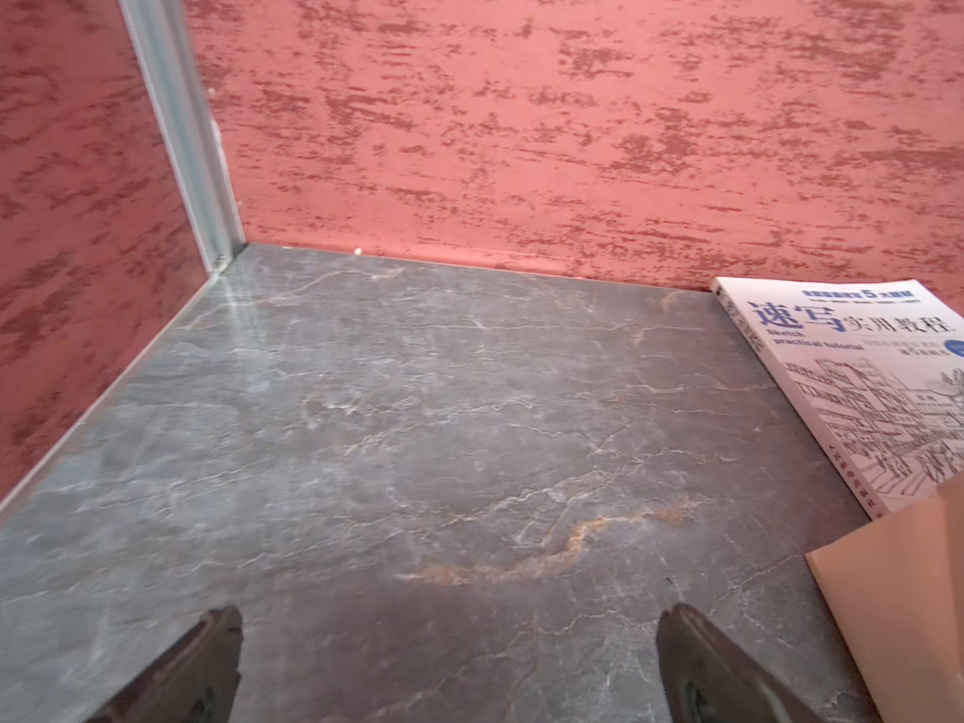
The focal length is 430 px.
am i left of the sketch booklet
Yes.
With 50 cm more along my pointing direction, would I still be short of the sketch booklet?
No.
